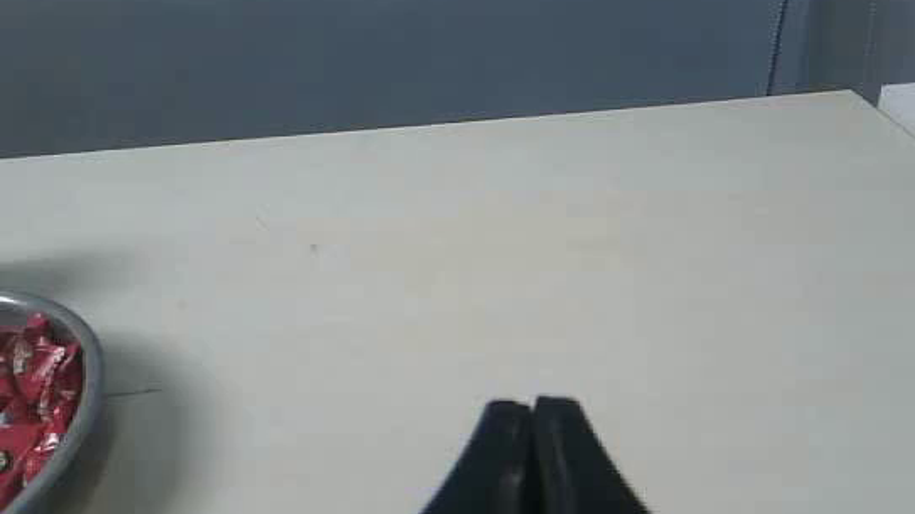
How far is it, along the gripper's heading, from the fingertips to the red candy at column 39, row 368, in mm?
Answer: 241 mm
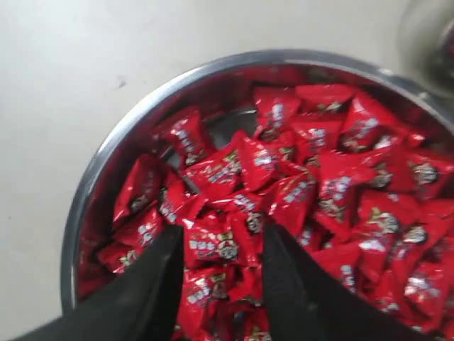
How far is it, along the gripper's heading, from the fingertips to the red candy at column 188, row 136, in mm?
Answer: 89 mm
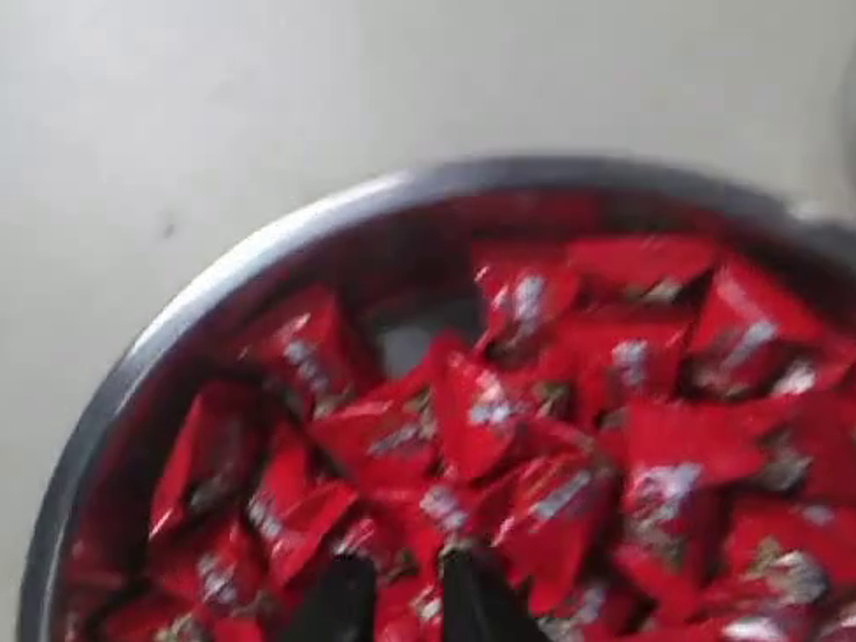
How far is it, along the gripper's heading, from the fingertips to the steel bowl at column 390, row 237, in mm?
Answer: 97 mm
